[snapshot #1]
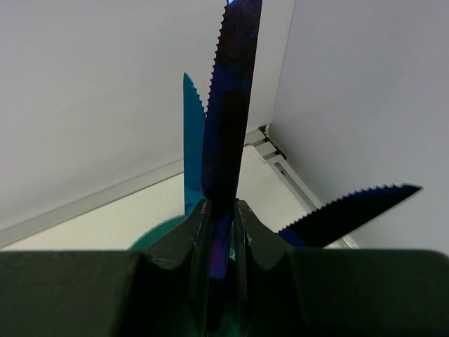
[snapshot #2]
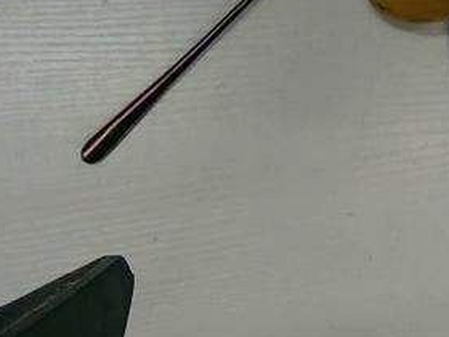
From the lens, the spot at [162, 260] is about 13 inches away.
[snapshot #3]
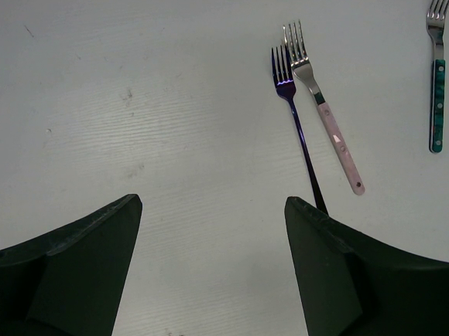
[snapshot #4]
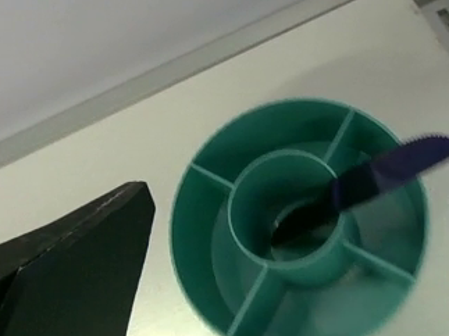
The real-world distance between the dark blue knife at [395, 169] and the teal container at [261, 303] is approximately 6 inches.
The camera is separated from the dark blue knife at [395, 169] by 9 inches.
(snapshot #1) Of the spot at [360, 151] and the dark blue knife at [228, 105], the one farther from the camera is the spot at [360, 151].
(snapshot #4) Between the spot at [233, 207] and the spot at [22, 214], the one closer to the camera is the spot at [233, 207].
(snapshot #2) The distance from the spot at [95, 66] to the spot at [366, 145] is 6 inches.
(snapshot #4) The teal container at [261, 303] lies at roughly 13 inches from the camera.
